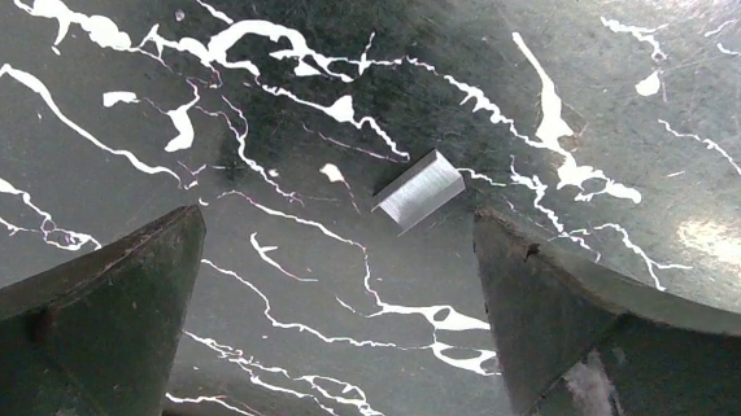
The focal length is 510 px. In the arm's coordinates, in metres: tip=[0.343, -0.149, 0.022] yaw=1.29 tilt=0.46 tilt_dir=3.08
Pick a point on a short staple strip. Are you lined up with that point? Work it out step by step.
Short staple strip: at (417, 192)
Going straight down, the gripper lands at: (339, 202)
Offset right in the image ≈ 0.024 m
Offset up in the image ≈ 0.005 m
Image right, in the arm's axes = (cos(yaw), sin(yaw)) = (cos(1.29), sin(1.29)) = (0.277, 0.961)
Image up, in the arm's axes = (-sin(yaw), cos(yaw)) = (-0.961, 0.277)
Move = offset right × image right + offset up × image up = 0.024 × (0.277, 0.961) + 0.005 × (-0.961, 0.277) = (0.002, 0.024) m
Target = tip + move = (0.343, -0.149) + (0.002, 0.024) = (0.345, -0.125) m
Length of the move = √(0.002² + 0.024²) = 0.024 m
Lined up (within 0.02 m)? 0.024 ≥ 0.02, so no
